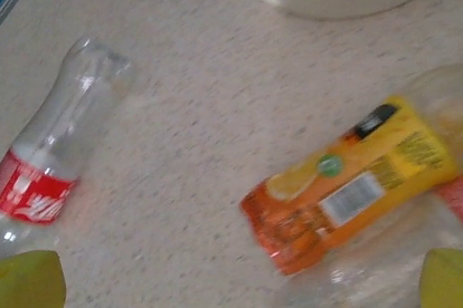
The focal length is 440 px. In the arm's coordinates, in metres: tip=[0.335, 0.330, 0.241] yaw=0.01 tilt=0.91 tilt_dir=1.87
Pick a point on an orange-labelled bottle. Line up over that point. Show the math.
Orange-labelled bottle: at (356, 183)
Going straight down, the gripper lands at: (352, 283)
Error right in the picture ≈ 0.011 m
Error up in the picture ≈ 0.054 m
Picture right, in the arm's axes = (cos(yaw), sin(yaw)) = (cos(0.01), sin(0.01)) = (1.000, 0.010)
Picture up, in the arm's axes = (-sin(yaw), cos(yaw)) = (-0.010, 1.000)
Move = error right × picture right + error up × picture up = 0.011 × (1.000, 0.010) + 0.054 × (-0.010, 1.000) = (0.010, 0.054) m
Target = tip + move = (0.335, 0.330) + (0.010, 0.054) = (0.345, 0.384) m
Length of the move = √(0.010² + 0.054²) = 0.055 m
Lined up before moving (within 0.02 m)? 0.055 ≥ 0.02, so no
